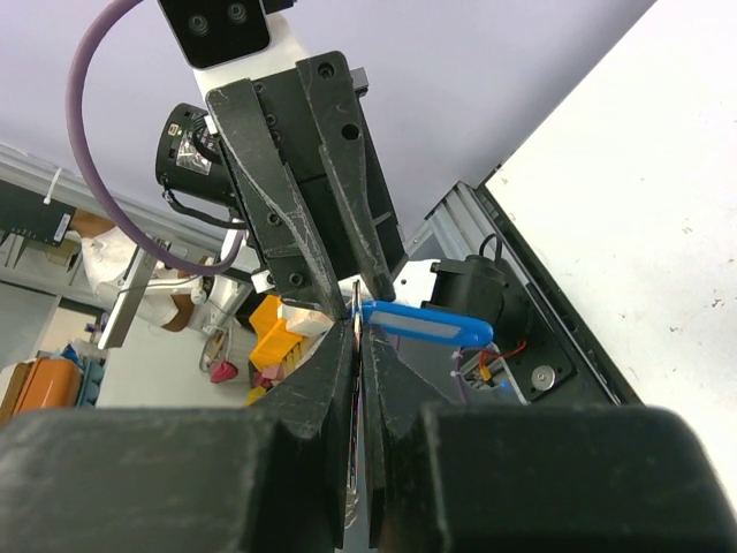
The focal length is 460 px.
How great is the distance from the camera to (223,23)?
0.20m

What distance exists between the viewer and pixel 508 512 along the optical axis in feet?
0.10

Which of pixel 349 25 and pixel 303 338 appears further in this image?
pixel 303 338

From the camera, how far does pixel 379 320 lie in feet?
0.49

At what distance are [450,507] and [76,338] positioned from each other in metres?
3.22

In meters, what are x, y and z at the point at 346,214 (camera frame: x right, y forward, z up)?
(-0.008, 0.174, 0.023)

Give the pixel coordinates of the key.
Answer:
(357,307)

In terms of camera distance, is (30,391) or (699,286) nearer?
(699,286)

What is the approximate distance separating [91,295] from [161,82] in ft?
9.01

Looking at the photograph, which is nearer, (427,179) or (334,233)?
(334,233)

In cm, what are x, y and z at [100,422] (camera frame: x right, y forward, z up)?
(-1.9, 3.2, -1.1)

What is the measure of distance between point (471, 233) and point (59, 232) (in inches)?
27.60

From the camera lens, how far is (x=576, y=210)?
0.57 metres

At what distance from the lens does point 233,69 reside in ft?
0.68

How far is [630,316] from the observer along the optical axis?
18.73 inches

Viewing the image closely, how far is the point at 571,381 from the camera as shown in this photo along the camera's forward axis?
1.639ft

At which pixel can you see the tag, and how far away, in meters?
[432,326], 0.158 meters

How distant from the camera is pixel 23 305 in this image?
2.67 metres

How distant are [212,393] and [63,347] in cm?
90.4
